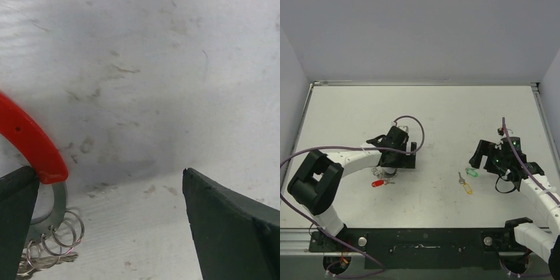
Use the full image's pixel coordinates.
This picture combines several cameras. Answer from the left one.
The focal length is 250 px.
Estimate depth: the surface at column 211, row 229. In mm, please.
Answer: Approximately 104 millimetres
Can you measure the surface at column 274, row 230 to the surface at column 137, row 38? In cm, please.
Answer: Approximately 10.9 centimetres
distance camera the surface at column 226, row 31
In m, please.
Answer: Approximately 0.147 metres
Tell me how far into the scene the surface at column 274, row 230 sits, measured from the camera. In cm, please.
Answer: Approximately 6.4 centimetres
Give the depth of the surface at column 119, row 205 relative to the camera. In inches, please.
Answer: Approximately 6.8 inches
